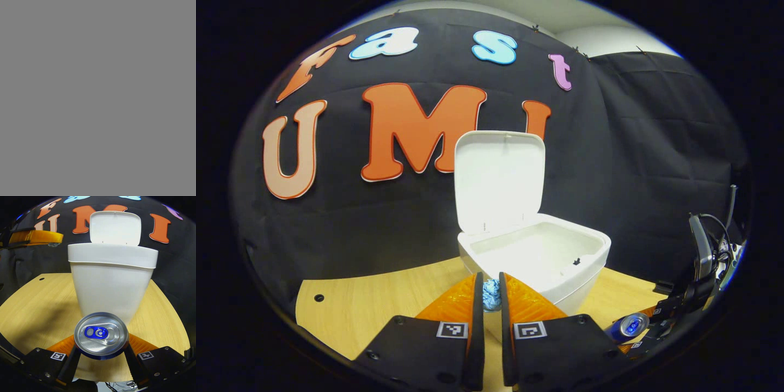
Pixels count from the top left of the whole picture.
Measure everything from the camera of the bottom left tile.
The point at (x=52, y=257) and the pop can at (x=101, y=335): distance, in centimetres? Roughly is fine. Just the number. 74
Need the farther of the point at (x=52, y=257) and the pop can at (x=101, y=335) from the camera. point at (x=52, y=257)
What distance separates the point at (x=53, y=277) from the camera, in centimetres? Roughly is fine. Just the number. 65
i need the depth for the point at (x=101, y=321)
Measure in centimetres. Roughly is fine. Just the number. 11
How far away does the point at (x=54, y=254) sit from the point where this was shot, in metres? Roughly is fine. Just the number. 0.56
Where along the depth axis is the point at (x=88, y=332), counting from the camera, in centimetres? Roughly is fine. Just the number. 10
